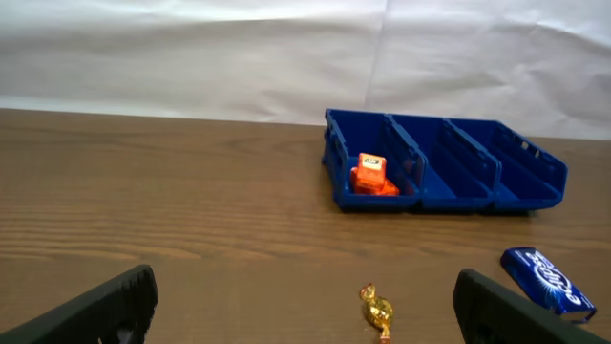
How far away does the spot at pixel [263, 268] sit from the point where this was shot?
That's 308 millimetres.

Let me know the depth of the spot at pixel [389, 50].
553 millimetres.

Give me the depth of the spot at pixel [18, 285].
I'd estimate 266 millimetres.

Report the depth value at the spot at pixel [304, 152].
Roughly 523 millimetres from the viewpoint.

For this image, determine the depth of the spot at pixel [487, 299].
I'd say 75 millimetres.

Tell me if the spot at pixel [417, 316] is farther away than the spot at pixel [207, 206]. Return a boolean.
false

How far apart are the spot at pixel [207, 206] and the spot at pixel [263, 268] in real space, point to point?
~118 millimetres

